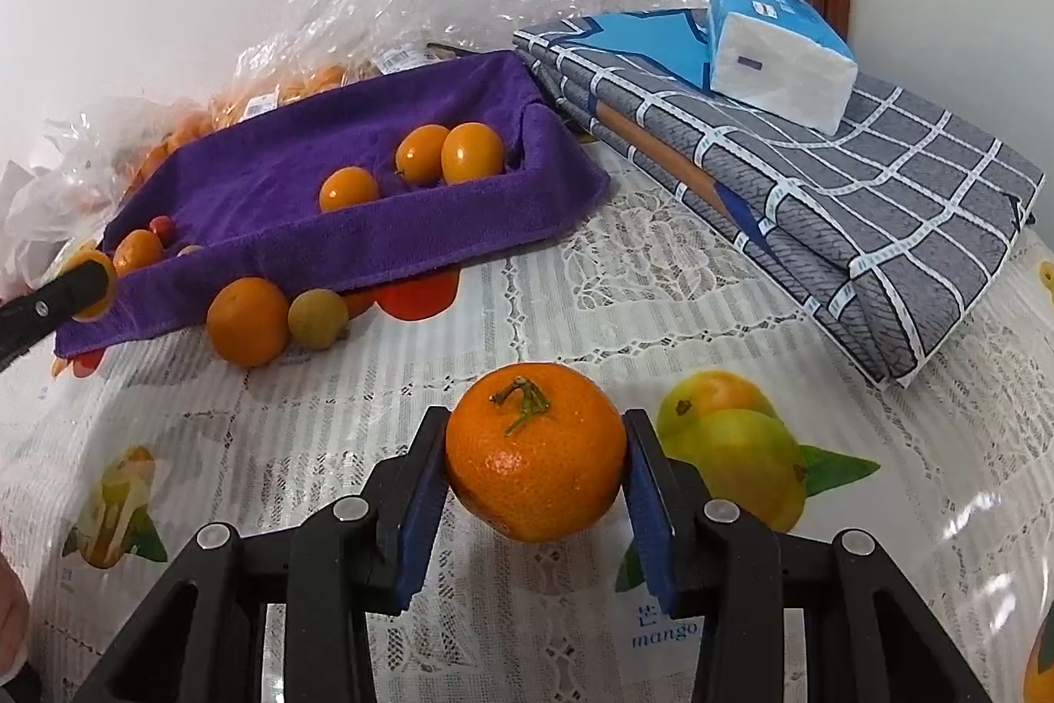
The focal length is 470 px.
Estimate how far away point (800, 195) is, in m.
0.150
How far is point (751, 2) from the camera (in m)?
0.223
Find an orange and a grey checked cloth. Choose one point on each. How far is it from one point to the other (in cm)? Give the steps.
Orange: at (533, 434), depth: about 9.1 cm
Grey checked cloth: at (886, 224), depth: about 16.0 cm
Offset across the image: about 16.2 cm
Depth offset = 16.0 - 9.1 = 6.9 cm
Straight-line distance = sqrt(offset across the image^2 + depth offset^2) = sqrt(16.2^2 + 6.9^2) = 17.6 cm
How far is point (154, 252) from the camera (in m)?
0.229
